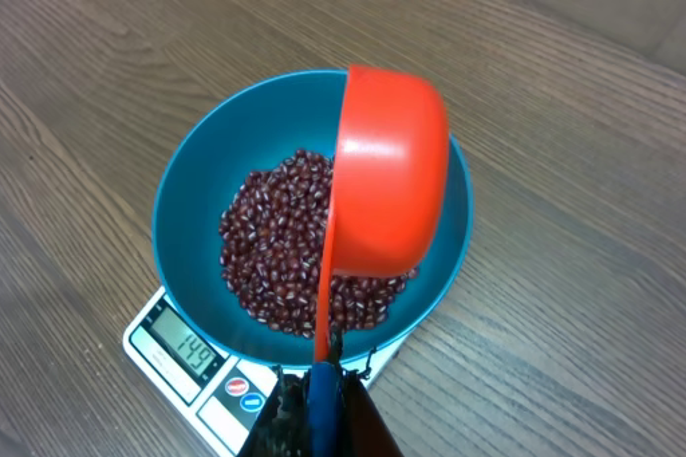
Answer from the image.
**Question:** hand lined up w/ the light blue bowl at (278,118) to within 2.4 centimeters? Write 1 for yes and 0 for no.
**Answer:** 0

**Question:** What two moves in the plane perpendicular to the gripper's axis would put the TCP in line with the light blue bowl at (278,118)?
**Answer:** left: 3.6 centimeters, up: 2.6 centimeters

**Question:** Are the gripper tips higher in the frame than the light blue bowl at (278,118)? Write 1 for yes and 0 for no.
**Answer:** 0

